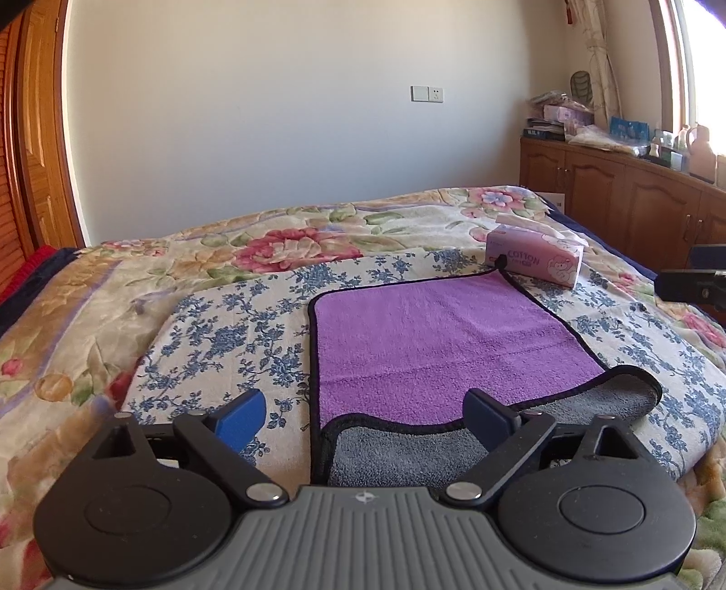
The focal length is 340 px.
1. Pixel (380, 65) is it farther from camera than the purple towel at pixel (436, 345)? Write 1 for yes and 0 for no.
1
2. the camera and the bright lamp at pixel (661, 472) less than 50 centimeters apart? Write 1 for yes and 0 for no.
not in view
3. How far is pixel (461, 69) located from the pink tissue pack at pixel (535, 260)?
155 centimeters
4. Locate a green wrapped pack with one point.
green wrapped pack not found
